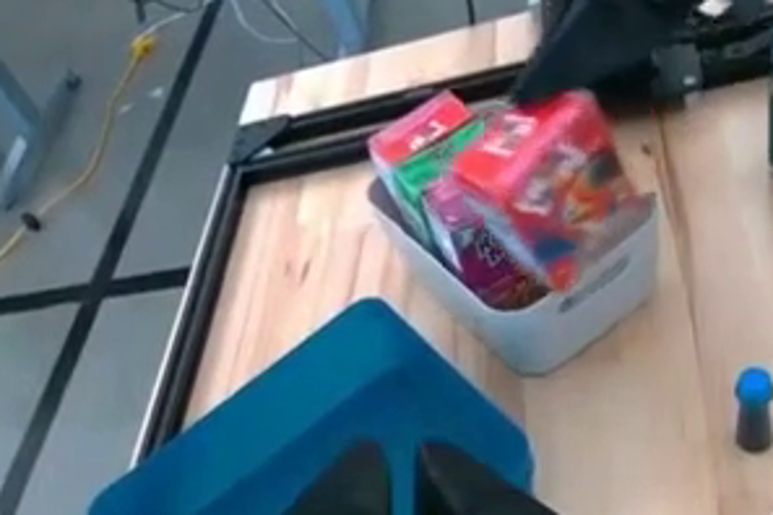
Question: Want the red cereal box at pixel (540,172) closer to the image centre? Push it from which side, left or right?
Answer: right

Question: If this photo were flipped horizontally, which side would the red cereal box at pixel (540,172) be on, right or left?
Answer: left

